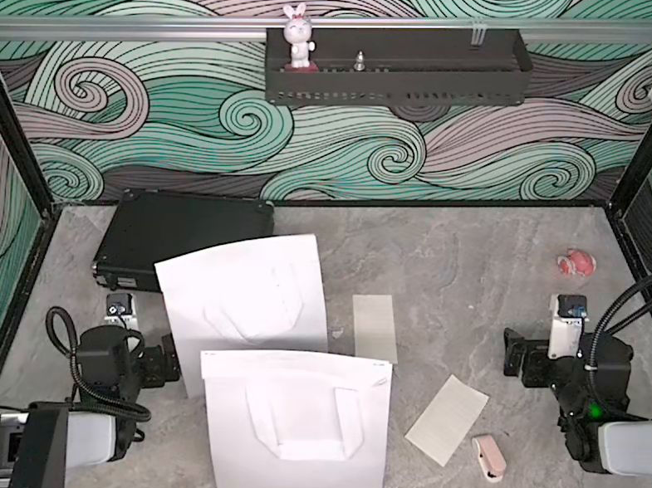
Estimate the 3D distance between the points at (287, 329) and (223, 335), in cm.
9.4
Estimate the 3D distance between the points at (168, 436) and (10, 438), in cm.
42.3
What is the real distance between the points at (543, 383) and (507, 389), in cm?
11.1
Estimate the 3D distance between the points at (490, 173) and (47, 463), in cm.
100.6
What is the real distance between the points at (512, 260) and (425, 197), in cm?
22.9
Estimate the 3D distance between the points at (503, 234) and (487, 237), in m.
0.038
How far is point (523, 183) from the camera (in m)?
1.256
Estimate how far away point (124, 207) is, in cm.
115.3
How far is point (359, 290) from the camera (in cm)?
109.9
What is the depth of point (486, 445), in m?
0.880
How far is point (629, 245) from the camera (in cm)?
123.6
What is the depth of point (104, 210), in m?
1.232
